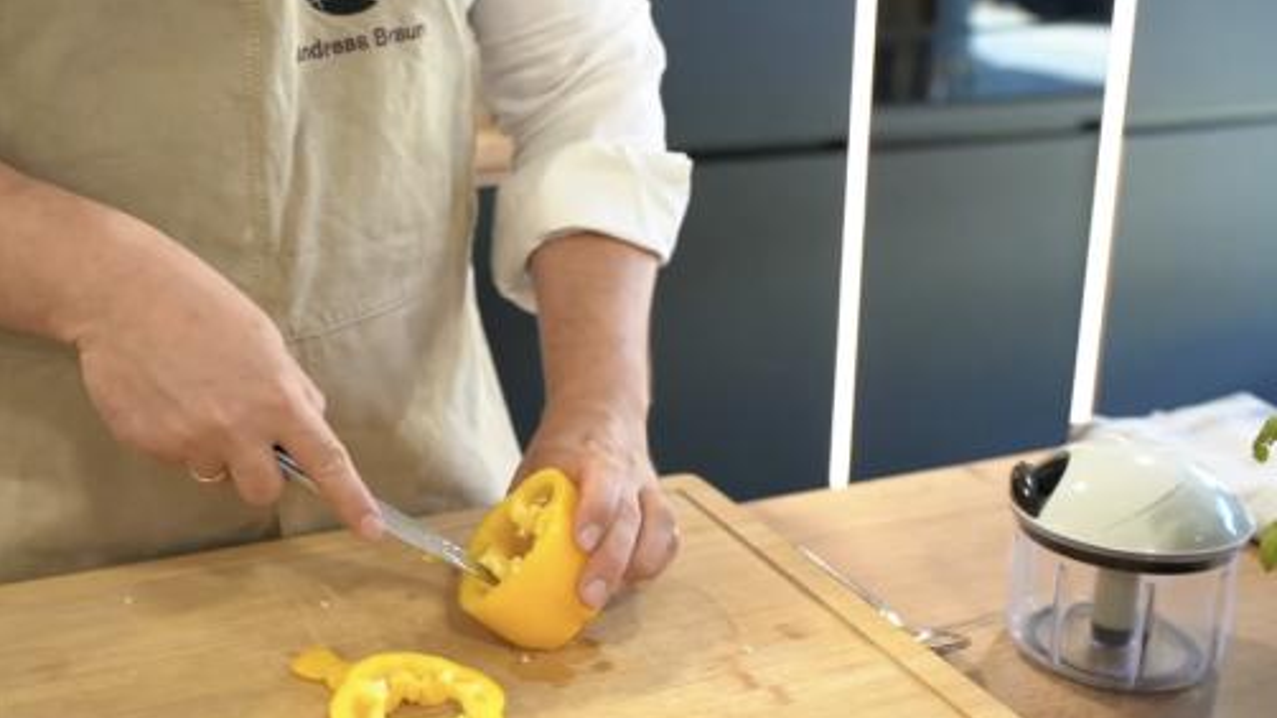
Tell me the distance from the viewpoint to the yellow bell pepper seen at 530,566. Report lengths in inches. No need to be exact. -> Approx. 40 inches
In this picture, how far from the camera is the transparent plastic bowl seen at 1118,614 (inches)? No need to be exact. -> Approx. 42 inches
Note to self: check how much farther point 428,283 is from the camera than the processor lid seen at 1130,507. Report lengths in inches. No need to be exact. -> Approx. 7 inches
Say the depth of the knife seen at 400,528. Report lengths in inches. No need to be exact. -> Approx. 42 inches
How far into the scene is the shirt cuff seen at 586,204, counting from the camera (inches)? No need to be exact. -> Approx. 48 inches
Please estimate how far the yellow bell pepper seen at 530,566 lies from the shirt cuff seen at 586,204. Report lengths in inches. No need to be exact. -> Approx. 11 inches
